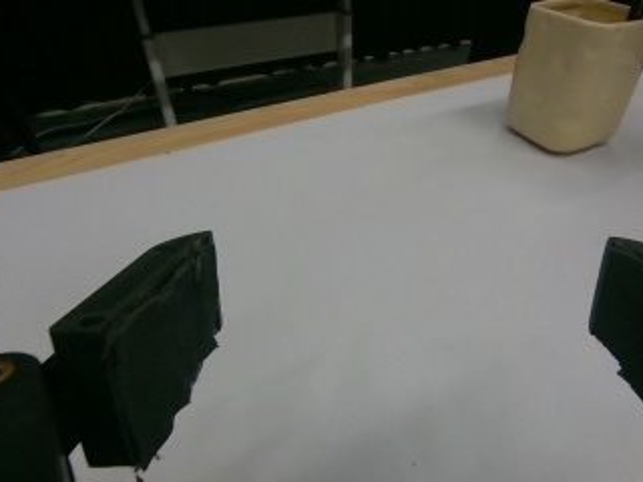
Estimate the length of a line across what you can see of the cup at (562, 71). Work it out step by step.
Actual size ≈ 10.1 cm
Edge pixels: (517, 59), (634, 90)
Size in pixels = sqrt((634 - 517)^2 + (90 - 59)^2) = 121 px
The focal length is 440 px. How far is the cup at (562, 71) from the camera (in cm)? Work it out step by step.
Depth = focal length * actual size / size in pixels = 440 * 10.1 / 121 = 36.7 cm
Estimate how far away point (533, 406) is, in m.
0.205
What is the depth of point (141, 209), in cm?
31.5
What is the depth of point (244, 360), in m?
0.221
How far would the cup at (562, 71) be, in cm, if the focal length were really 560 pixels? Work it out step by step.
Depth = focal length * actual size / size in pixels = 560 * 10.1 / 121 = 46.7 cm
